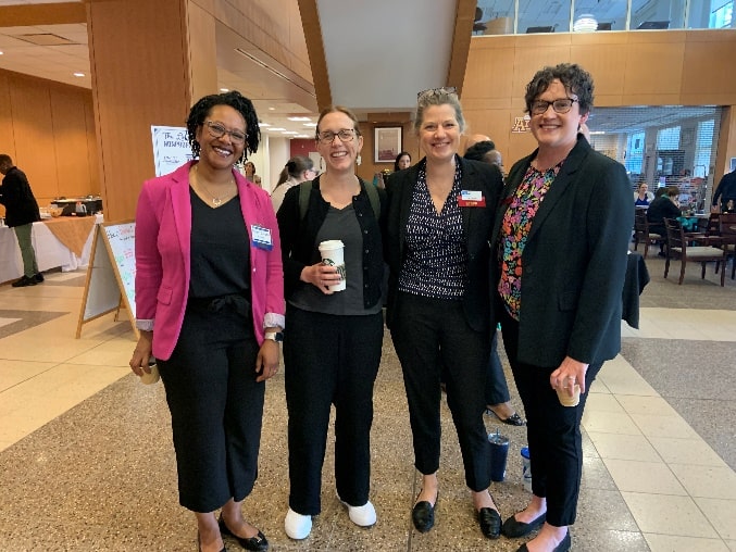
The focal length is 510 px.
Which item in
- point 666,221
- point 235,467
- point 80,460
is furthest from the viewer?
point 666,221

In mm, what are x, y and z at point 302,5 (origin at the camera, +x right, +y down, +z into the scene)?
(-614, -2545, 4827)

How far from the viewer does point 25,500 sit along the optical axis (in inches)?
90.1

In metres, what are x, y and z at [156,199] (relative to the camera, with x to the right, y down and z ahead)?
(-0.66, -0.24, 1.60)

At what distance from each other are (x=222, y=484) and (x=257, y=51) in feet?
20.8

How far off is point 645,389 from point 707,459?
0.91m

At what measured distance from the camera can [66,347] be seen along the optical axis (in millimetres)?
4411

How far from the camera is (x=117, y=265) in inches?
172

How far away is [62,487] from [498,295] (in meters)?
2.17

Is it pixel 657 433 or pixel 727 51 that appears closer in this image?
pixel 657 433

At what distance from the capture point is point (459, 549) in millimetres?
1976

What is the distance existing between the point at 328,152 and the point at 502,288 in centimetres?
79

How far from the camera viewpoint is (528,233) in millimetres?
1685

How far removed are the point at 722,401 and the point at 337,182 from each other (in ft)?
10.0

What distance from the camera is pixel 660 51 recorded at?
1067 centimetres

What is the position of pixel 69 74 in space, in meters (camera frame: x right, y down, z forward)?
(-5.29, -3.57, 9.06)

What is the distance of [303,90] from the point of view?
10334mm

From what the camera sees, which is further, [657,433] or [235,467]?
[657,433]

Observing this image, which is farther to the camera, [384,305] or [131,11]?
[131,11]

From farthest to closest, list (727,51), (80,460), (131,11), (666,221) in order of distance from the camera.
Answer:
1. (727,51)
2. (666,221)
3. (131,11)
4. (80,460)

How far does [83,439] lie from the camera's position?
9.29ft

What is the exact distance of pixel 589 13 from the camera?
1080cm

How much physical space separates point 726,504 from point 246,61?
7293 millimetres
